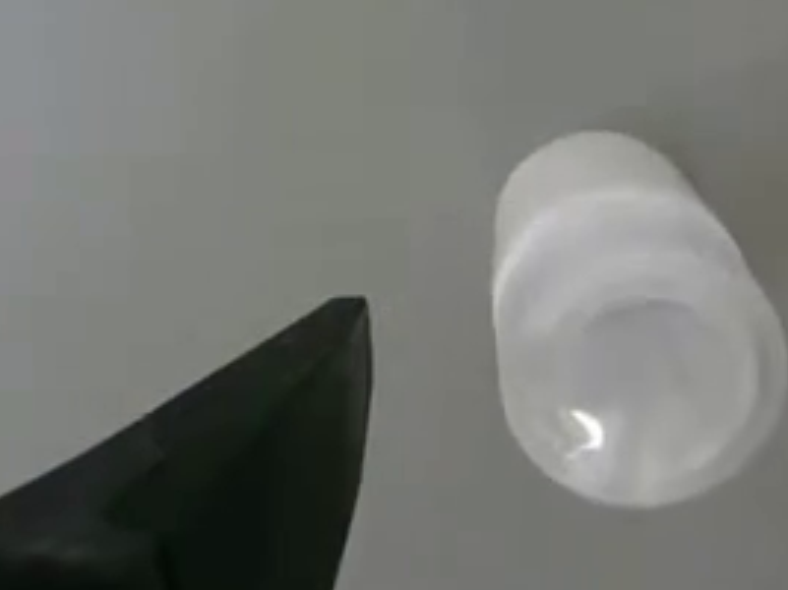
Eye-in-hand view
Looking at the picture, what's the actual width of the white cap (inches)? Just the number. Answer: 1.3
Give the depth of the white cap relative to the camera. I need it in inches. Just the number. Answer: 4.2
